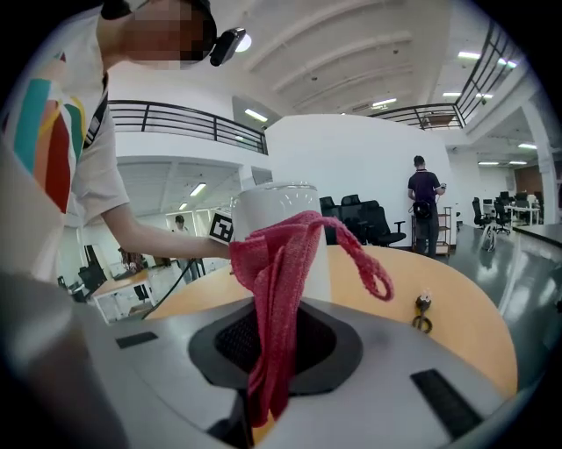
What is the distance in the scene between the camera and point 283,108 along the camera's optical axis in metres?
4.700

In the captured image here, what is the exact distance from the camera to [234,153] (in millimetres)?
2818

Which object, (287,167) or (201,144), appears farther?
(287,167)

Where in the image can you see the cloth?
(279, 263)

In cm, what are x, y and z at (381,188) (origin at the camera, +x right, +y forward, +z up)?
(203.5, 219.9, 79.8)

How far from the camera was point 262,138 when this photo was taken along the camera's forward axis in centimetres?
376.4

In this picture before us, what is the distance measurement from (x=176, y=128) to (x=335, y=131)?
11.127ft

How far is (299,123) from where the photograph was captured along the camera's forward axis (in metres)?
2.911

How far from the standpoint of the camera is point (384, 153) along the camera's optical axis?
2.025 m

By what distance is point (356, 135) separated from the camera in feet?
7.341

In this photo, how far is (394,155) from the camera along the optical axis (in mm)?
1910

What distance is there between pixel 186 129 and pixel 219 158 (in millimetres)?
984

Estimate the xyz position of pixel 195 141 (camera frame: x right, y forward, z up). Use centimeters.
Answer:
(-166.7, 214.0, 174.2)

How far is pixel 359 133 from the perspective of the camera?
2197 mm

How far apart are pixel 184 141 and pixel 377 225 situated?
392.2 cm

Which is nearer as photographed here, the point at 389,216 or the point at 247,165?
the point at 389,216

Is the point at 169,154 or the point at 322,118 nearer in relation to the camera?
the point at 169,154

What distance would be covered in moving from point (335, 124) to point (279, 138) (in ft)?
5.112
